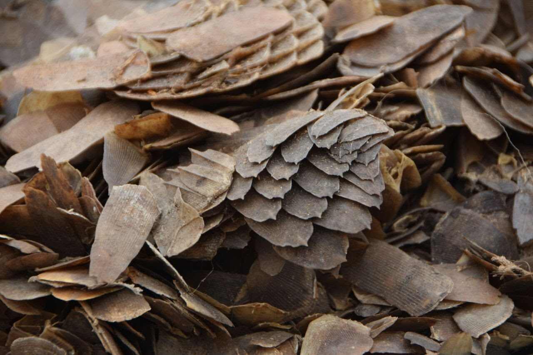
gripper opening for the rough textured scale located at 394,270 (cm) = 2.3
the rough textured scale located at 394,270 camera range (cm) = 35.5
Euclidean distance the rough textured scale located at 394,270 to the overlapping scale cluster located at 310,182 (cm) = 5.9
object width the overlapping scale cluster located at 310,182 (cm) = 6.3
